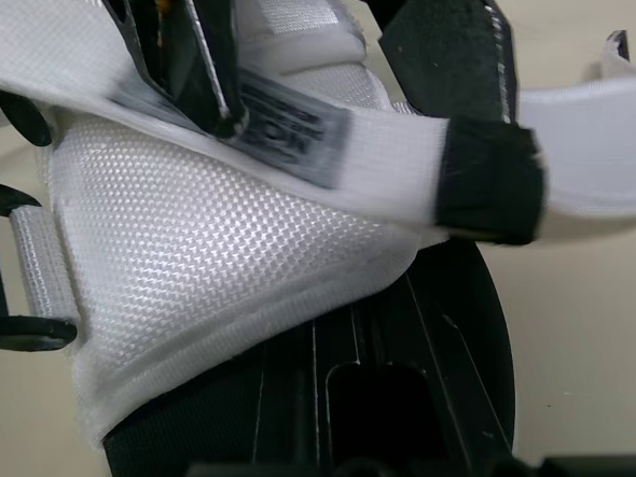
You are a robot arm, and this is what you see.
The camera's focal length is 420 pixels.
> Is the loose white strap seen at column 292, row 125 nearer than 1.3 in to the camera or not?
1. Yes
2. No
2
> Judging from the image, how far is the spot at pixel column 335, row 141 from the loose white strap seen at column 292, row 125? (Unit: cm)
0.7 cm
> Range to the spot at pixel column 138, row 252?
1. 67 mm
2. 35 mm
1
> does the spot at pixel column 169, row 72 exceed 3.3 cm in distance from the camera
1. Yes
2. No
1
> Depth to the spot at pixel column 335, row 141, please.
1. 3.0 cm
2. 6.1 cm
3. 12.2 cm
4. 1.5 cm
2
